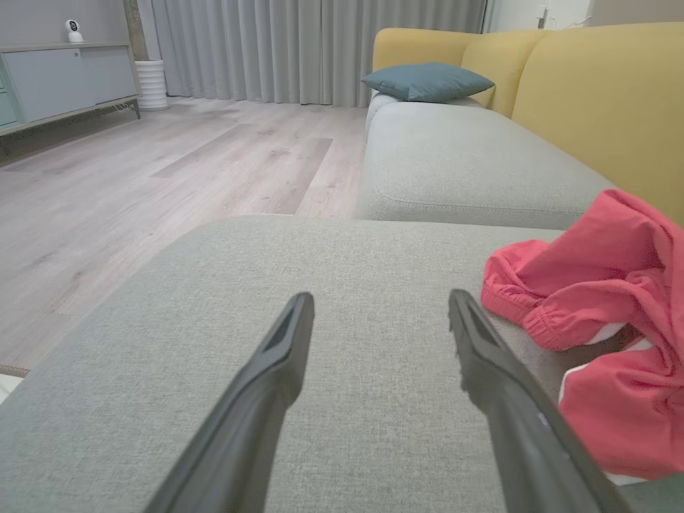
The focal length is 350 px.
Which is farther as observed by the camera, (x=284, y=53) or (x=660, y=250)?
(x=284, y=53)

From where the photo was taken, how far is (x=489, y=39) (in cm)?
190.9

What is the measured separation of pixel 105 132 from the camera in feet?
7.711

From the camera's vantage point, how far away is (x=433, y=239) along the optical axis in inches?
15.97

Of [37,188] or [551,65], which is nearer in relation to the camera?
[551,65]

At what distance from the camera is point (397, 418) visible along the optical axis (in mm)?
207

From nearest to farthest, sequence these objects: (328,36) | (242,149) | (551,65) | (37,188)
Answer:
(551,65)
(37,188)
(242,149)
(328,36)

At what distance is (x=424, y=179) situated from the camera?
0.658 meters

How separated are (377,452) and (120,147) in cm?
235.8

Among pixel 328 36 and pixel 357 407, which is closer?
pixel 357 407

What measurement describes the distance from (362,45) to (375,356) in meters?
3.678

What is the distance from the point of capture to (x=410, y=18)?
10.306 feet

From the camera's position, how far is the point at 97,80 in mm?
2298

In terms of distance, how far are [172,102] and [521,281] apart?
381.8 cm

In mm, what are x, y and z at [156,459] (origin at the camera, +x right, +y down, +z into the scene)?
(-104, 114, 197)

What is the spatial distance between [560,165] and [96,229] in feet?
4.591

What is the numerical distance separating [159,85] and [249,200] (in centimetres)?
221.2

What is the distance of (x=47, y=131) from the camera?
2363 mm

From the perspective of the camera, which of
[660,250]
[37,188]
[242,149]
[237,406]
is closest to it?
[237,406]

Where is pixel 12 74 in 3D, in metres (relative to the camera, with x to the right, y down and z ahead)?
(-1.559, -0.863, 1.750)

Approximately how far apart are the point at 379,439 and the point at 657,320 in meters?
0.162

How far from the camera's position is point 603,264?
200 millimetres

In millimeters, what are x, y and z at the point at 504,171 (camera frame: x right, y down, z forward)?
(328, -173, 680)
